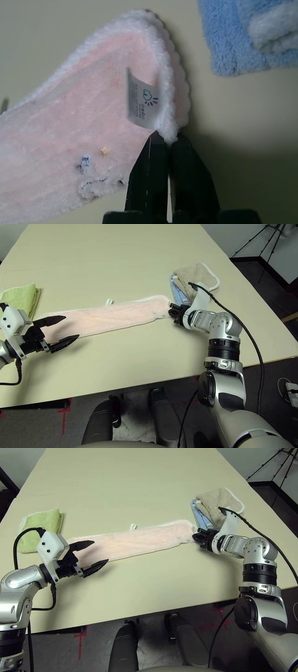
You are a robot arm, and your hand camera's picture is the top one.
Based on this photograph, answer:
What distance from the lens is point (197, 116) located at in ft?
0.374

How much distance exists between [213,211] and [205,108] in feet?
0.178

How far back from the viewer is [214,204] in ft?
0.243

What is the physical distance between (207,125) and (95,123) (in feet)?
0.249

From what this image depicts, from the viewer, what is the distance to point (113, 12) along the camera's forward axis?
165 millimetres

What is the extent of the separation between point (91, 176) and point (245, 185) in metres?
0.095

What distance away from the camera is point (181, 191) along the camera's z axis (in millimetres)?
80

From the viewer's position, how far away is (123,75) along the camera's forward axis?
13.8 centimetres

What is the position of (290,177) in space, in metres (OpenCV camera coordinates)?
(0.059, 0.027, 0.089)

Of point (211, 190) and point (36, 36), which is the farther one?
point (36, 36)

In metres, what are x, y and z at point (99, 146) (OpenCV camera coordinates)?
(-0.033, 0.023, 0.143)

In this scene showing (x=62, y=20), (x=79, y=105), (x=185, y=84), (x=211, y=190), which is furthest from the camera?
(x=62, y=20)

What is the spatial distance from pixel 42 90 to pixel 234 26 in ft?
0.526

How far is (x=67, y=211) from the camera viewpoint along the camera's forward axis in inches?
6.09

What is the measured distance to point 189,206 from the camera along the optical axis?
7.8cm

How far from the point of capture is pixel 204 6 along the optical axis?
0.098m

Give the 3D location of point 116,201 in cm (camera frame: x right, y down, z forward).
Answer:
(-2.1, 5.7, 13.4)

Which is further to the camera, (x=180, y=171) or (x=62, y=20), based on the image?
(x=62, y=20)

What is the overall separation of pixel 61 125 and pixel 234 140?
123 millimetres

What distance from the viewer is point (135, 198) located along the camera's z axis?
7.7 cm

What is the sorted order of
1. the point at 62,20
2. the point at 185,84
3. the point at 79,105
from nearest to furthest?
the point at 185,84, the point at 79,105, the point at 62,20

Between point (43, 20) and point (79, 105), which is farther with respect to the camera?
point (43, 20)

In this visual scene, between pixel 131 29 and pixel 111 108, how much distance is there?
5.0cm
